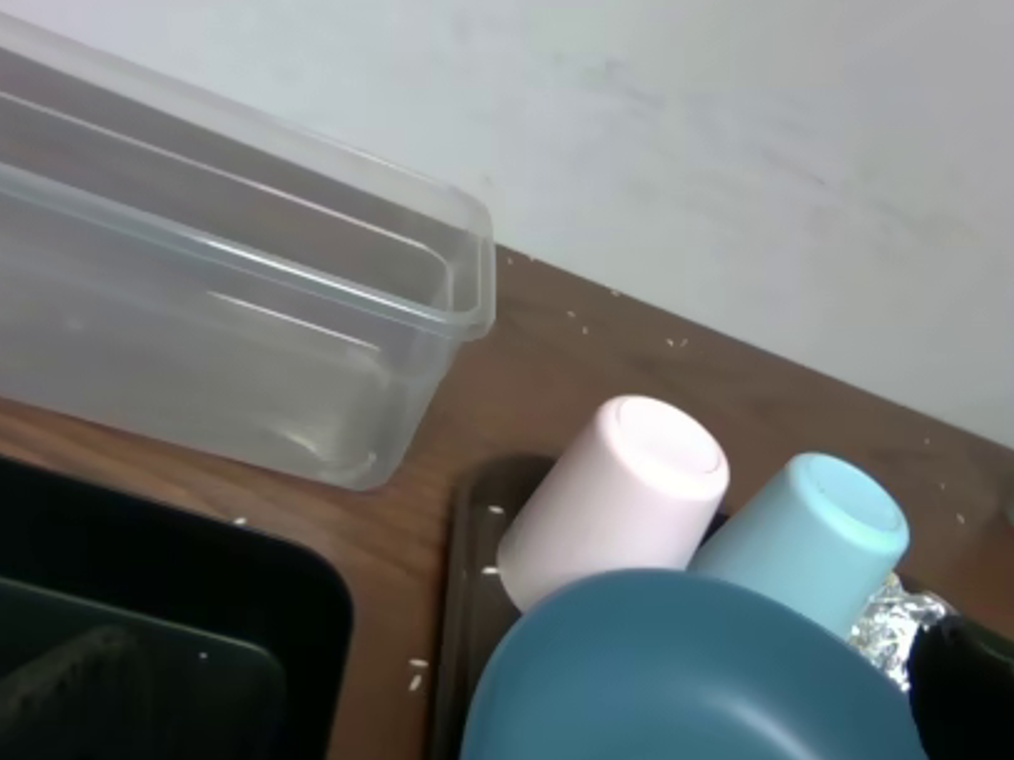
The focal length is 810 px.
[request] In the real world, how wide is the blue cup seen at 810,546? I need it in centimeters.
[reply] approx. 5.7 centimeters
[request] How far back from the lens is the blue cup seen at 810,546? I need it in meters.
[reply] approx. 0.315 meters
